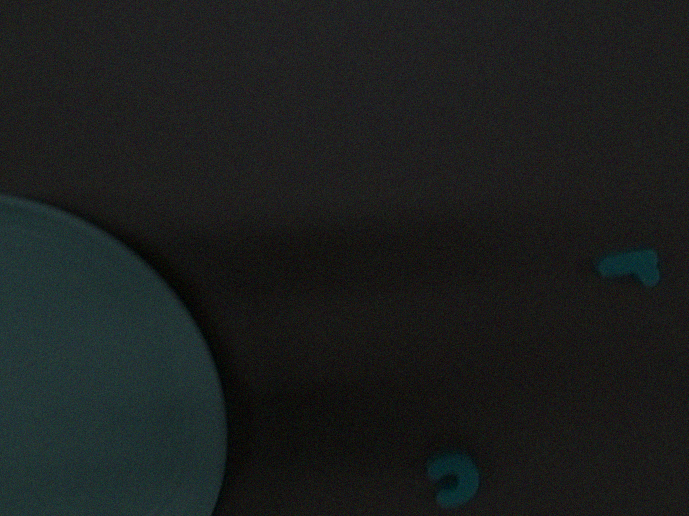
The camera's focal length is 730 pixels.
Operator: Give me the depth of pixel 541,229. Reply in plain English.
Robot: It's about 311 millimeters away.
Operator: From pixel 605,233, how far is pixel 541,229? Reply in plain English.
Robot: About 28 millimeters, straight-line.
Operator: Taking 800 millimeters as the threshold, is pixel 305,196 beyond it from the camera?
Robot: nope
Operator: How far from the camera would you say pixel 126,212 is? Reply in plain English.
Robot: I'd say 305 millimeters.
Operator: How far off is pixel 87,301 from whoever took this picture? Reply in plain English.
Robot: 305 millimeters, roughly.
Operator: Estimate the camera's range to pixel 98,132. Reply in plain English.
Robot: I'd estimate 299 millimeters.
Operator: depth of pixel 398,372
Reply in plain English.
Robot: 322 millimeters from the camera.
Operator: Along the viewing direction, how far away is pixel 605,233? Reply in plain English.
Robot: 312 millimeters, roughly.
